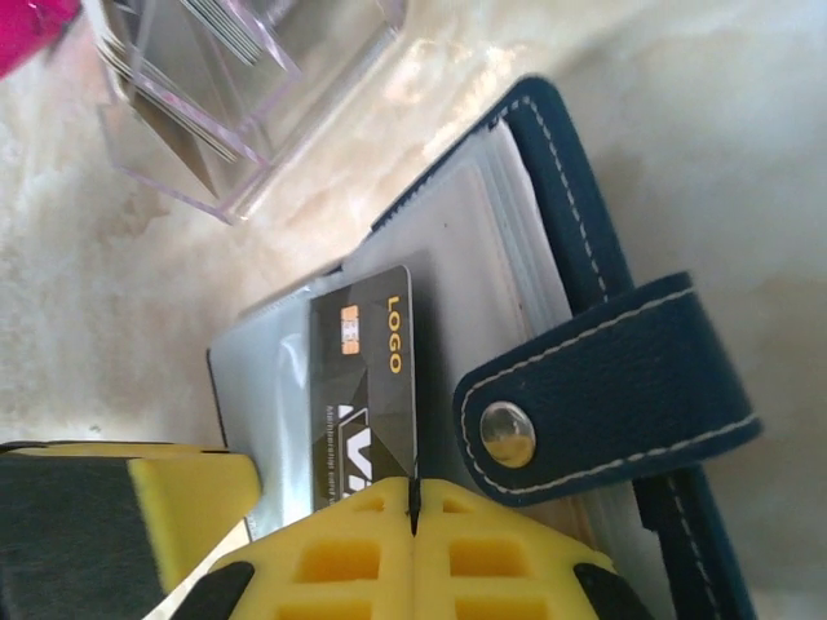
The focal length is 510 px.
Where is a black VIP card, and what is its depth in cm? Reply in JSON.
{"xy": [363, 419], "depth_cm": 11.1}
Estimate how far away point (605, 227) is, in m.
0.076
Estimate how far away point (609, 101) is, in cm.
10.2
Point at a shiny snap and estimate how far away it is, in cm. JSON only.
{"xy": [507, 429], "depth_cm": 8.0}
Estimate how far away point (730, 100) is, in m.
0.089
